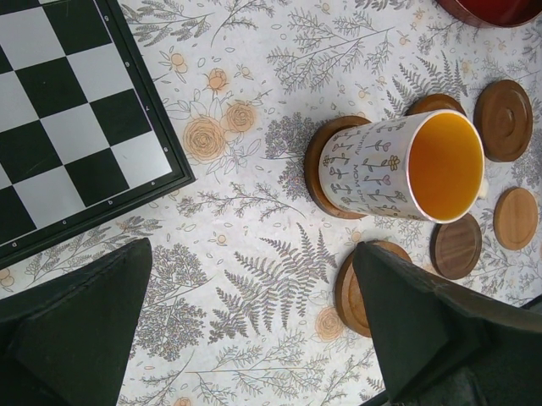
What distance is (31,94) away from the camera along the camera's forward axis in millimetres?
250

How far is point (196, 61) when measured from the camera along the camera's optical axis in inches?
12.63

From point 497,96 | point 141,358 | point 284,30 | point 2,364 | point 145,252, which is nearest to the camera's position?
point 2,364

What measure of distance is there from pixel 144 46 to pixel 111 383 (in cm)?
27.4

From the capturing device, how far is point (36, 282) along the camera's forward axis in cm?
27.5

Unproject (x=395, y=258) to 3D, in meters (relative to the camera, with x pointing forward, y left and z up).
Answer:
(0.121, -0.041, -0.018)

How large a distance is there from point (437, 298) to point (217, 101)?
11.15 inches

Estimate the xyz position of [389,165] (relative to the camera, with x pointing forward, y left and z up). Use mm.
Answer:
(277, -89, 28)

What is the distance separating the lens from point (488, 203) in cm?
50.4

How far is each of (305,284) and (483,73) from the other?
36.9 centimetres

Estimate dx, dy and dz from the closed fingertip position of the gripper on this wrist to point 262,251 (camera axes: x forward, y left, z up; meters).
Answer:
(0.209, 0.002, -0.028)

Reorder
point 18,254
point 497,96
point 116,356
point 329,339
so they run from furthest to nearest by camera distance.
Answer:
point 497,96, point 329,339, point 18,254, point 116,356

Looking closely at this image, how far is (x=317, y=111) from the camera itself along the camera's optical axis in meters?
0.378

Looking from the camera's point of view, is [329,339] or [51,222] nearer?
[51,222]

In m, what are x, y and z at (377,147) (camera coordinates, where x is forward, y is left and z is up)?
(0.292, -0.084, 0.044)

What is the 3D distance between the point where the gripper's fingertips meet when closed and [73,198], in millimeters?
184

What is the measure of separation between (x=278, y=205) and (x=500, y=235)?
0.347m

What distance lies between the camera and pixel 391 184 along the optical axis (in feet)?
0.915

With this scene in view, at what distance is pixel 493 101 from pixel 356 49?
0.219 m

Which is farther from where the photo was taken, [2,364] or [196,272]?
[196,272]

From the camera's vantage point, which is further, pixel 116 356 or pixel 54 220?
pixel 54 220

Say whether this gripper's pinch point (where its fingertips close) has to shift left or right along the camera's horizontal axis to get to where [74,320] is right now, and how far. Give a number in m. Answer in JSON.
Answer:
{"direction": "left", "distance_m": 0.040}

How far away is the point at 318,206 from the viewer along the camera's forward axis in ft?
1.260

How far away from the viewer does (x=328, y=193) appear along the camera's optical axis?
363mm

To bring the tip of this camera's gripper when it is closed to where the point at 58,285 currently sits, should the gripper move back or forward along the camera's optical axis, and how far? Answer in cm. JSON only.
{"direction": "back", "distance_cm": 5.8}

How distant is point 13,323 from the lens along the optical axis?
65 mm

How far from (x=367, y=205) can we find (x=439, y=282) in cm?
22.7
